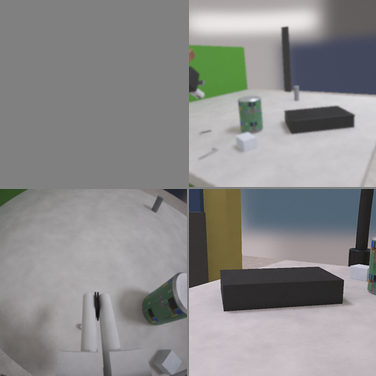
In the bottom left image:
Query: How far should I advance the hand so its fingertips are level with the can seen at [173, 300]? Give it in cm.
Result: 2.2
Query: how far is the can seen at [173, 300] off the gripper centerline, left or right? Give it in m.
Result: 0.116 right
